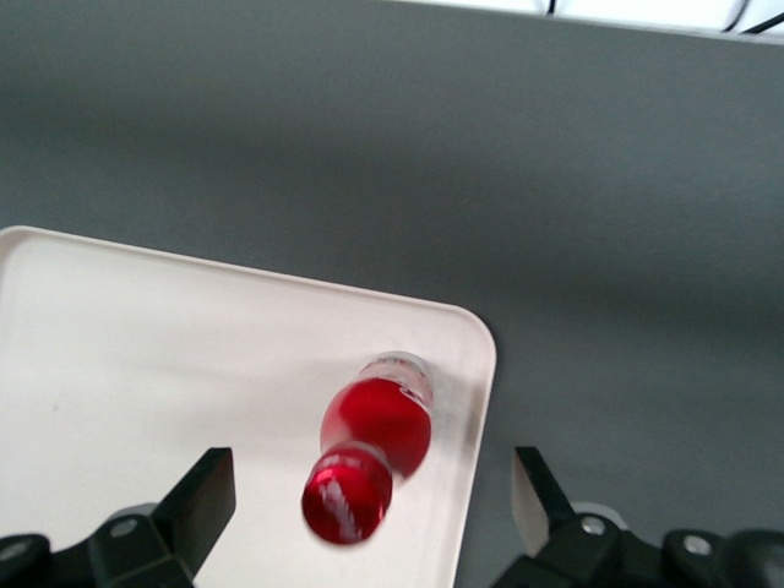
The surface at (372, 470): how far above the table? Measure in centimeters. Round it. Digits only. 16
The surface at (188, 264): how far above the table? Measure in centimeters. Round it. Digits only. 0
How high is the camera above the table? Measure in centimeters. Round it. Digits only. 34
